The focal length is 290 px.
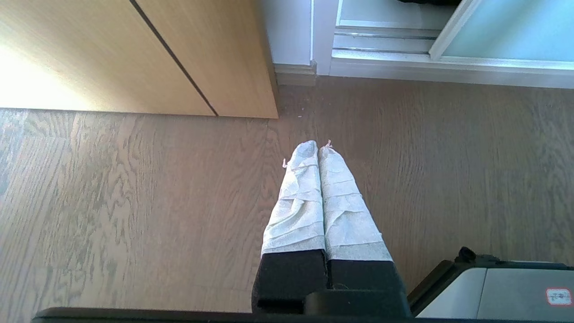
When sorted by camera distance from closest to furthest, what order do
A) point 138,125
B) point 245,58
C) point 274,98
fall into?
point 245,58 → point 274,98 → point 138,125

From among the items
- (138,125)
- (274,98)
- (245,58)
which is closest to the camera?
(245,58)

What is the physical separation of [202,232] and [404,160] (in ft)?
1.71

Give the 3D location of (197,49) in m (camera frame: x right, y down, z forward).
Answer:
(-0.144, -0.185, 0.464)

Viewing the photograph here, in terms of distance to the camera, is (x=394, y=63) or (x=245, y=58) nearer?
(x=245, y=58)

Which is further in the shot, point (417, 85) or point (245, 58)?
point (417, 85)

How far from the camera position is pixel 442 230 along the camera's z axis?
0.68 metres

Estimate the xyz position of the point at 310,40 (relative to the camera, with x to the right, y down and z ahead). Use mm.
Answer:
(50, -270, 628)

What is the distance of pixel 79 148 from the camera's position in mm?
758

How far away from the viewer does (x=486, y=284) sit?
1.339 feet

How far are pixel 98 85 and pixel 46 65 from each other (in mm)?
88

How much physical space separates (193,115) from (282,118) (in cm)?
23.4

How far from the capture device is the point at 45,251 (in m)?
0.71

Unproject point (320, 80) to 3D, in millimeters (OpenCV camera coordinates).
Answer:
(89, -225, 772)

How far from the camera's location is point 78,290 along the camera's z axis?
68.4cm

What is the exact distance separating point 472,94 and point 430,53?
0.17 meters

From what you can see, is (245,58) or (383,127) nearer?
(245,58)

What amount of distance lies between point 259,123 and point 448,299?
0.54 m

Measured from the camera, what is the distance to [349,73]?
75.8 centimetres

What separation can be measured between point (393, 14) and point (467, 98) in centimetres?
28.4

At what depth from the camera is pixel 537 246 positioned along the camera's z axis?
658 mm

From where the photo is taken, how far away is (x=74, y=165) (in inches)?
29.48

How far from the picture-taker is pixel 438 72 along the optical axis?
0.72 m
